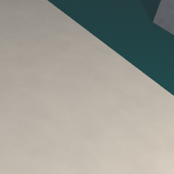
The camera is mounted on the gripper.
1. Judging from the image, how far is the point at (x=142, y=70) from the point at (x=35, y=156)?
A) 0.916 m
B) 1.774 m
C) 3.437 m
B
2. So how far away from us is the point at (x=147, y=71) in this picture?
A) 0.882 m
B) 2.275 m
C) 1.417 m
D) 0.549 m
B
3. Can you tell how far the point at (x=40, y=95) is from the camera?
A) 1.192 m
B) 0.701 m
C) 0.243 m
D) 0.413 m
B
